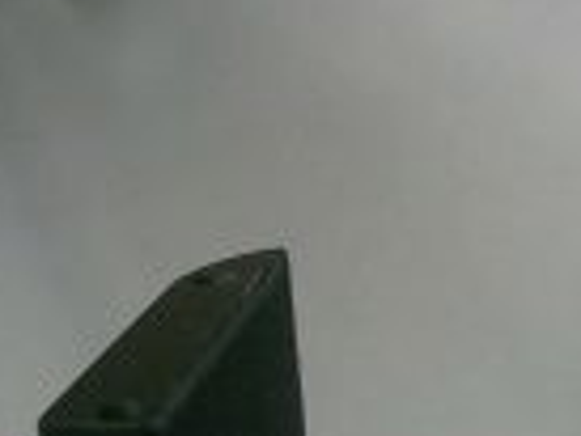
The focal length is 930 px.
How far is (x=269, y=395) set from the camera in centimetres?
9.6

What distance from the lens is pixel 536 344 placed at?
0.185m

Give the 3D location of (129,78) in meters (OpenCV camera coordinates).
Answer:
(-0.046, -0.042, 0.313)

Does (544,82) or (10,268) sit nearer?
(544,82)

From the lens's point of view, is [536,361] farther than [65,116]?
No

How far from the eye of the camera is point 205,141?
276mm

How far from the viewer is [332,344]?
209 millimetres

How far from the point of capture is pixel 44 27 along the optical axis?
1.158 feet

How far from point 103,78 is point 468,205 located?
145mm

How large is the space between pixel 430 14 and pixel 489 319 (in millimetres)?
111

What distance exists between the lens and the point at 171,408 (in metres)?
0.075

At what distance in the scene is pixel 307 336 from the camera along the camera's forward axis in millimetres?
214

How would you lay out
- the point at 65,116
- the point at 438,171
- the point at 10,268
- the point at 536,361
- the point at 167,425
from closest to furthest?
the point at 167,425
the point at 536,361
the point at 438,171
the point at 10,268
the point at 65,116

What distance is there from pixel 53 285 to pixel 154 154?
47 mm

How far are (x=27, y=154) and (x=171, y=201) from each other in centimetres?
6.4

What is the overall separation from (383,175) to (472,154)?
0.023 meters

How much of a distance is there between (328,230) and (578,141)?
2.55 inches

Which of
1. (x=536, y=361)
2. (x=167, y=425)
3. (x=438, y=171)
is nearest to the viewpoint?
(x=167, y=425)

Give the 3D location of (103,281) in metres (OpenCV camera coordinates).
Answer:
(-0.046, 0.017, 0.255)

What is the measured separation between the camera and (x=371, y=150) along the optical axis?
0.804ft

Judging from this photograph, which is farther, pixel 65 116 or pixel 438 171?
pixel 65 116

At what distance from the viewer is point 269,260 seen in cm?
10.4

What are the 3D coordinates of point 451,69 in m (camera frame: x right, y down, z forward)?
(0.044, -0.040, 0.252)
